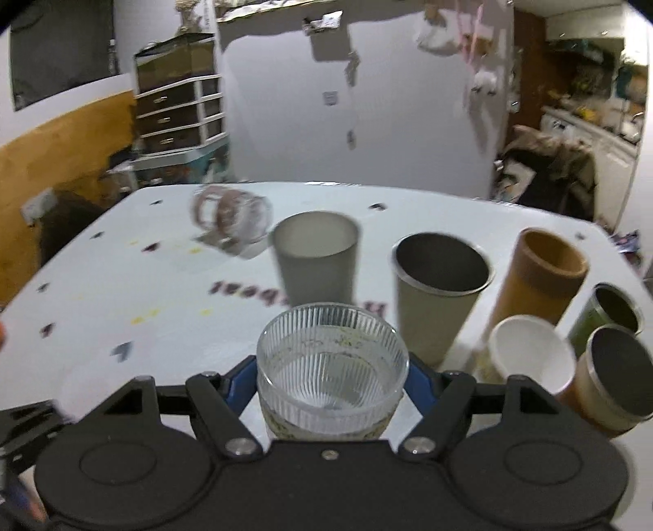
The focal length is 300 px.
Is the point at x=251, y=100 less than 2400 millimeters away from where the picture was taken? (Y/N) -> Y
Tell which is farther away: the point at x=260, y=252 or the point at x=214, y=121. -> The point at x=214, y=121
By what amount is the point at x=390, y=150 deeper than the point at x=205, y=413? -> 1048 millimeters
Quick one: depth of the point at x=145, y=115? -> 958 millimeters
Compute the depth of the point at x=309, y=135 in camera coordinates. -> 1148 millimeters
